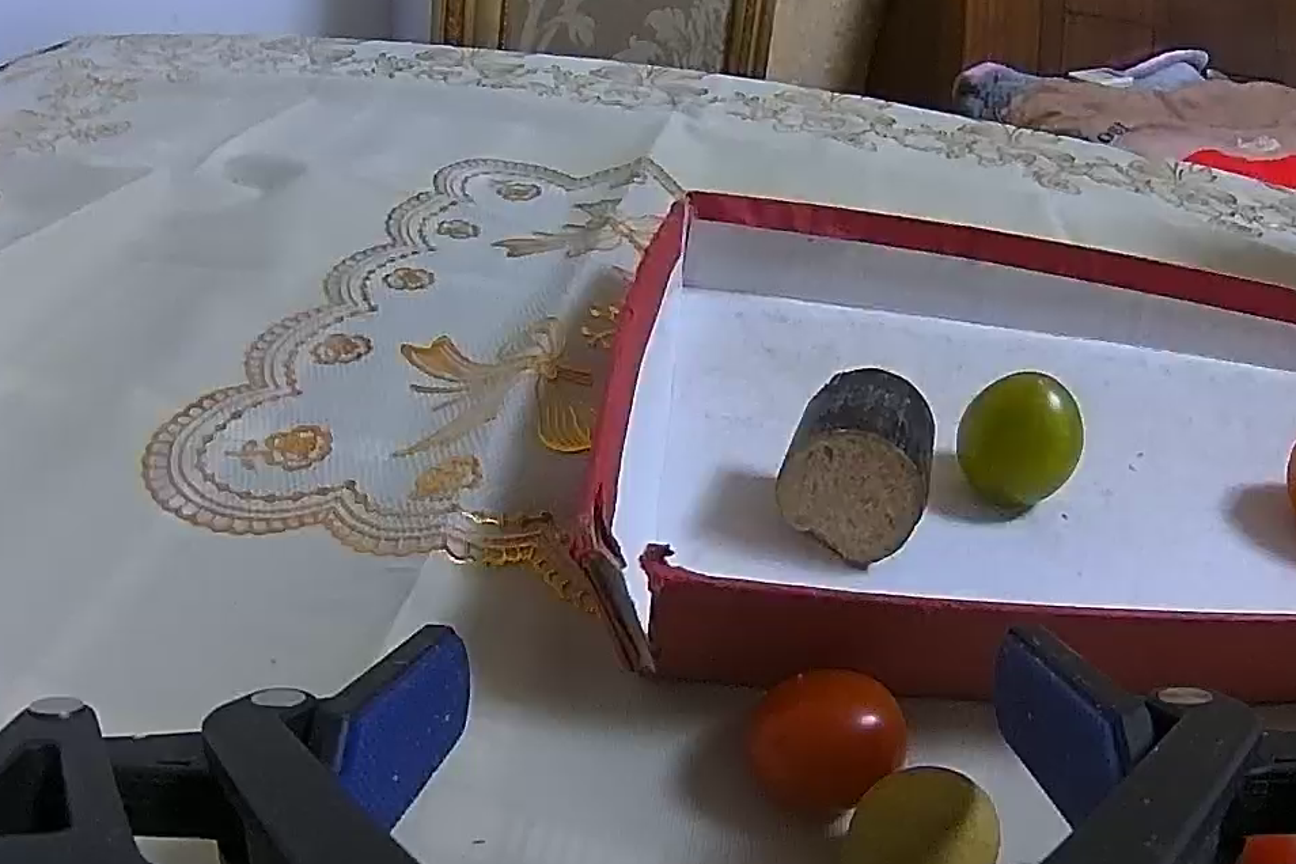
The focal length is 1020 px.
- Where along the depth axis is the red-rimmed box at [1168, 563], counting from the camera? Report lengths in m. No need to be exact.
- About 0.25 meters from the camera.
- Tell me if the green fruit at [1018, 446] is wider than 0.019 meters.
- Yep.
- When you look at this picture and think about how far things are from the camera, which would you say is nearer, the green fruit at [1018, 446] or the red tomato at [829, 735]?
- The red tomato.
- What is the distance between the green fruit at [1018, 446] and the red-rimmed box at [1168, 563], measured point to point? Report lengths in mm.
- Just about 53 millimeters.
